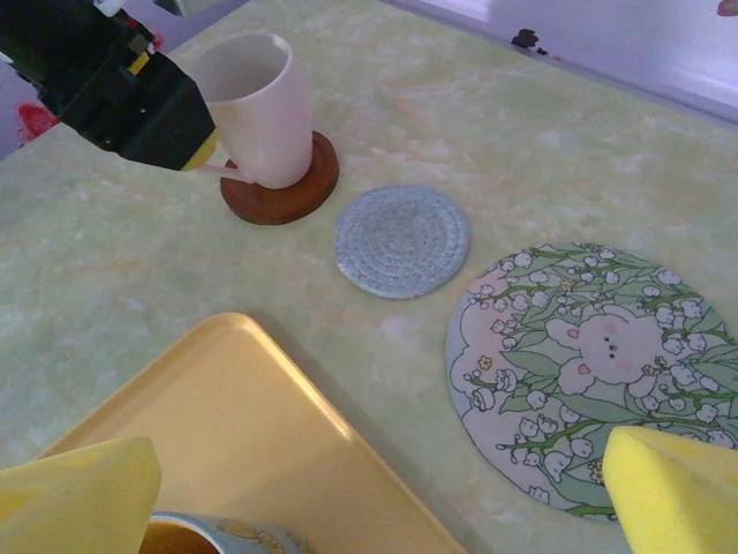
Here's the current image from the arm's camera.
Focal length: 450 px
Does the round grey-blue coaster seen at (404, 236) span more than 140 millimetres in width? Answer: Nope.
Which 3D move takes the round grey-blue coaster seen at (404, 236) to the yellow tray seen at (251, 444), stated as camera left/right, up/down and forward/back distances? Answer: 102 millimetres to the left, 140 millimetres down, 63 millimetres back.
